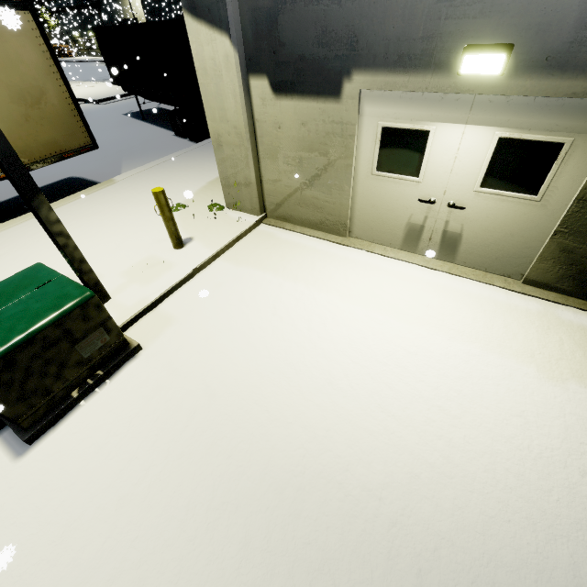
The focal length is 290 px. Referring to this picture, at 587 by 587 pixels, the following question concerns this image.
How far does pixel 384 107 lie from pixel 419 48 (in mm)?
759

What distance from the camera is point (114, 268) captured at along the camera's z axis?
211 inches

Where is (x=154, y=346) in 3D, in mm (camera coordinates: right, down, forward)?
(-1984, 753, 4191)

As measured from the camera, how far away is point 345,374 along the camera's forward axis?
3.70 meters

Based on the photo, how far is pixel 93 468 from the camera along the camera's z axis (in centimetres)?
305

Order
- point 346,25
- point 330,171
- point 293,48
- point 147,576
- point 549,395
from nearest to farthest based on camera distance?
1. point 147,576
2. point 549,395
3. point 346,25
4. point 293,48
5. point 330,171

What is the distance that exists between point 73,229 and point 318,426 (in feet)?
22.1

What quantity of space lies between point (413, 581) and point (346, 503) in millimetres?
697

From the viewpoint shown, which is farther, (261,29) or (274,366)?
(261,29)

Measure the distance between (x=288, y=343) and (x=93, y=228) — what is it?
17.7 ft

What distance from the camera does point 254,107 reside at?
5223mm

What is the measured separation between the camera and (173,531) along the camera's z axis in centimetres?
263

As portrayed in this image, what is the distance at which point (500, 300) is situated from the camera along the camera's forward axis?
178 inches

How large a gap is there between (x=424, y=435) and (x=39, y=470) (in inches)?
159

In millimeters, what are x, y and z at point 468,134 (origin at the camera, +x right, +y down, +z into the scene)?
(2356, -2145, 3957)

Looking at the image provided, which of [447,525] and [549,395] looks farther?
[549,395]

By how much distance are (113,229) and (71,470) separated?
495 cm

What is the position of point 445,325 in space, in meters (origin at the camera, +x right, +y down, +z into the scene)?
(2.17, 0.45, 4.20)

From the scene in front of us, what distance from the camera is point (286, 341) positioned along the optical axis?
4.12m

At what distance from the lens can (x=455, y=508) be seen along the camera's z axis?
2.65m

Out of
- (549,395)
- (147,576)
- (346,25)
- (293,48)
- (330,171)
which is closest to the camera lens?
(147,576)

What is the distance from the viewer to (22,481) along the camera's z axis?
3.00 metres
